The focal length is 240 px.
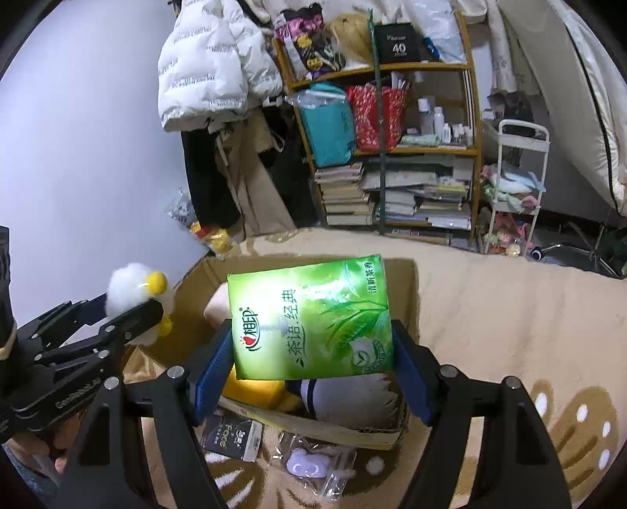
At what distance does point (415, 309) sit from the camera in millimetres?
165

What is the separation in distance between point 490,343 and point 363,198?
2.721ft

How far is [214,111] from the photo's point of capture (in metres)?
0.56

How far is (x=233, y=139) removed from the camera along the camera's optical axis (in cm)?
83.4

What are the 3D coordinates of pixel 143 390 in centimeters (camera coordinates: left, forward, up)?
(6.1, 6.2, -4.7)

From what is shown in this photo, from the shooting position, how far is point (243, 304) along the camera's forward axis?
4.12 inches

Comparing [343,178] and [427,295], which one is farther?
[343,178]

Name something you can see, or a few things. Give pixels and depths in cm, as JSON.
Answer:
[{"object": "green tissue pack", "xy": [314, 317], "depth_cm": 9.9}, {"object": "white-and-navy plush", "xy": [349, 396], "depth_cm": 13.4}, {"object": "beige patterned blanket", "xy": [510, 321], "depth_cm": 22.1}]

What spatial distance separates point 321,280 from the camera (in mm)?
103

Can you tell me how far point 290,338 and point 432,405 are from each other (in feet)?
0.20

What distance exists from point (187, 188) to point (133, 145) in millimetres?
357

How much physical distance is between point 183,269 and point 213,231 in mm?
308

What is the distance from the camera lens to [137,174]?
0.81 m

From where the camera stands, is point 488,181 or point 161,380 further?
point 488,181

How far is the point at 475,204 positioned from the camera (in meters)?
0.79

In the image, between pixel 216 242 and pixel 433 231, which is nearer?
pixel 433 231

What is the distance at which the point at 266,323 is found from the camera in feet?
0.33

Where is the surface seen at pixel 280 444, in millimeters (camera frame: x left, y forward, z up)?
(32, 189, -186)
